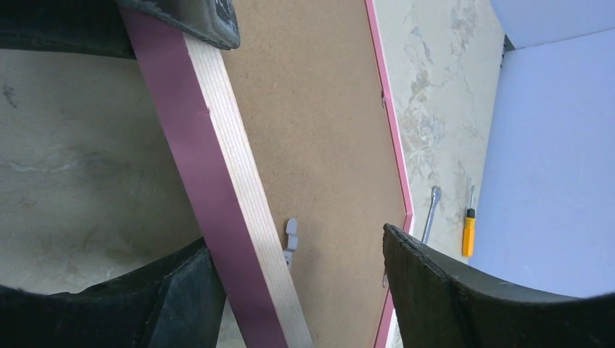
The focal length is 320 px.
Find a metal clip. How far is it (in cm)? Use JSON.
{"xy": [291, 224], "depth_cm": 16.7}
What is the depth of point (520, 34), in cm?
72.3
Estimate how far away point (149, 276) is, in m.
0.08
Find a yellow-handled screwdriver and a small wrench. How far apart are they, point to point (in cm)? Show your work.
Yellow-handled screwdriver: pixel (471, 213), depth: about 57.7 cm
Small wrench: pixel (436, 191), depth: about 50.6 cm
Difference in the image plane: about 10.1 cm
Depth difference = 57.7 - 50.6 = 7.1 cm
Distance = sqrt(difference in the image plane^2 + depth difference^2) = sqrt(10.1^2 + 7.1^2) = 12.3 cm
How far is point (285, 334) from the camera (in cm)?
11.7
